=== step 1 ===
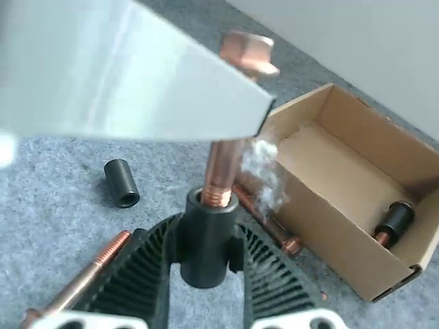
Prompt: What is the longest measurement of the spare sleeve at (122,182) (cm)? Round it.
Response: 4 cm

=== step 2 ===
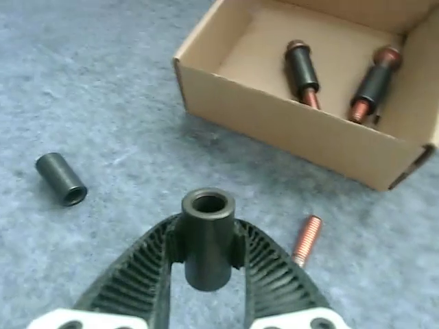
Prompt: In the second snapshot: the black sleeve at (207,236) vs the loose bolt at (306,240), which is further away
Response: the loose bolt

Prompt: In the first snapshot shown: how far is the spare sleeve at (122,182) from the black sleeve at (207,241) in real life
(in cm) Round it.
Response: 14 cm

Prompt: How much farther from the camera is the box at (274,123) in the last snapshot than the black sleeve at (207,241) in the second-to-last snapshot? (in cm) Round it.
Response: 9 cm

